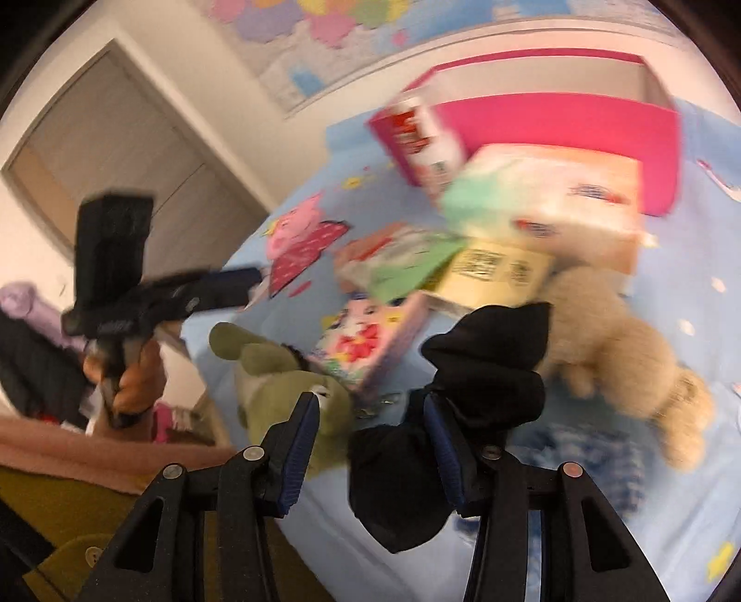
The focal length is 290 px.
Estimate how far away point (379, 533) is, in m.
0.093
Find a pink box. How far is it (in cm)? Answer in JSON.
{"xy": [364, 346], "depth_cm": 17.3}
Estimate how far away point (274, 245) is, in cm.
40.5
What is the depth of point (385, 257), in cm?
19.6
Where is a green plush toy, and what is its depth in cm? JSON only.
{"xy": [271, 379], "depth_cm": 15.9}
